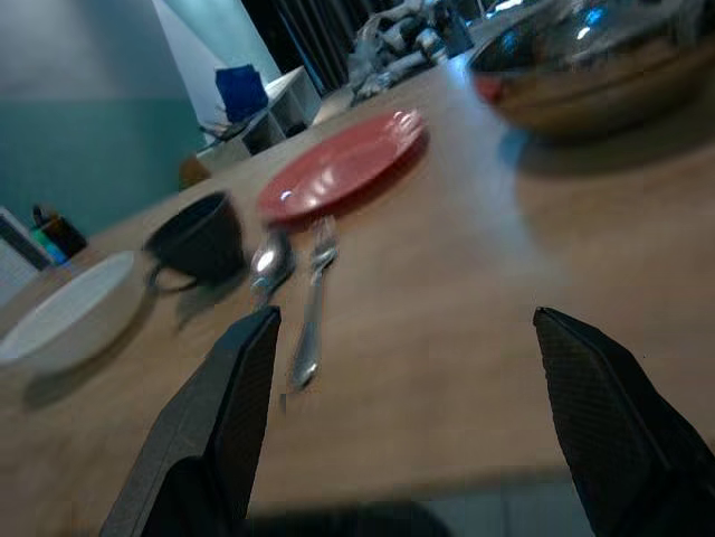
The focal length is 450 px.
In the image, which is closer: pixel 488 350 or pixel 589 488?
pixel 589 488

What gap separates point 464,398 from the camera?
18.8cm

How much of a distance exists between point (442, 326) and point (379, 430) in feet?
0.202

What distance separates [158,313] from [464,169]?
304mm

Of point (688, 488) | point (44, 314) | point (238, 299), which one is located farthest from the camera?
point (44, 314)

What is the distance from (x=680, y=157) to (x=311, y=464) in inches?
9.57

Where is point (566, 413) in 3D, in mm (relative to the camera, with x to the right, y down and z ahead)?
(42, 31, 91)

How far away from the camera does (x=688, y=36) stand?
0.222 m

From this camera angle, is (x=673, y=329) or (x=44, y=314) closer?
(x=673, y=329)

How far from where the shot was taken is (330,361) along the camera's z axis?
0.247 metres

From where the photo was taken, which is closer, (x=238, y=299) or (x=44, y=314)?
(x=238, y=299)

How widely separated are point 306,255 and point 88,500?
0.686 feet

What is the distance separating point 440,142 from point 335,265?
0.572 ft

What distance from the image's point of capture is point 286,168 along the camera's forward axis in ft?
1.849

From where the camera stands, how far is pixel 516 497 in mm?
146

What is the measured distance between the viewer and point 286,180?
1.780 ft

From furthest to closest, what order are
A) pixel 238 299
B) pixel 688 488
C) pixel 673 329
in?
pixel 238 299, pixel 673 329, pixel 688 488

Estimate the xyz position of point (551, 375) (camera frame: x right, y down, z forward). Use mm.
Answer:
(43, 25, 100)

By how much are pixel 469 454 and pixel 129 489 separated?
0.135 meters

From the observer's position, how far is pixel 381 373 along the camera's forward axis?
0.731ft

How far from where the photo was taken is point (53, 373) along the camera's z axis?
42.3 centimetres

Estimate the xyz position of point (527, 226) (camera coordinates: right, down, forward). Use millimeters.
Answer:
(99, -19, 261)

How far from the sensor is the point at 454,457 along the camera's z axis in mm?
170
